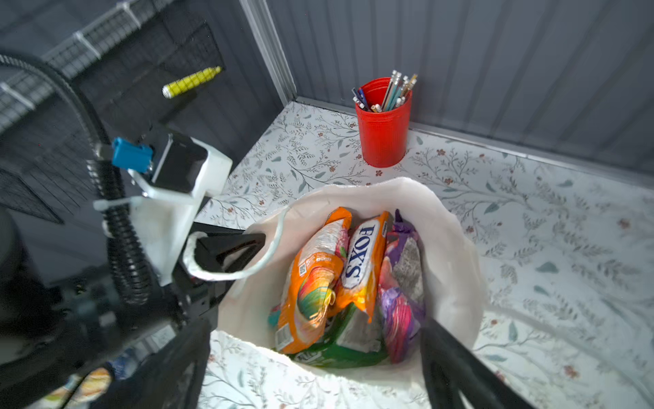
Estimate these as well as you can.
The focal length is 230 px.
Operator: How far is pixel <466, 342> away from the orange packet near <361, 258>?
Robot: ~10.8 cm
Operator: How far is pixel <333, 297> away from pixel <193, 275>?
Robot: ~13.2 cm
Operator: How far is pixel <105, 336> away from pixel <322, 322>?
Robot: ~16.2 cm
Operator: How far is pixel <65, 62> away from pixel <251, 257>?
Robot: ~45.0 cm
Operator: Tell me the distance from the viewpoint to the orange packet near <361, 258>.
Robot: I'd estimate 25.0 cm.
